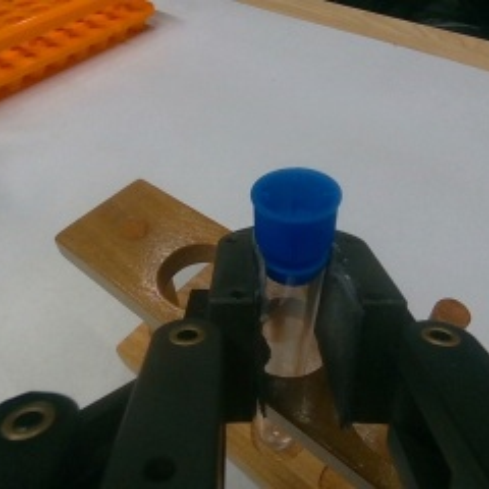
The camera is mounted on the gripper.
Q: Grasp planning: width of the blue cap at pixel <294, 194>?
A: Somewhere near 0.5 inches.
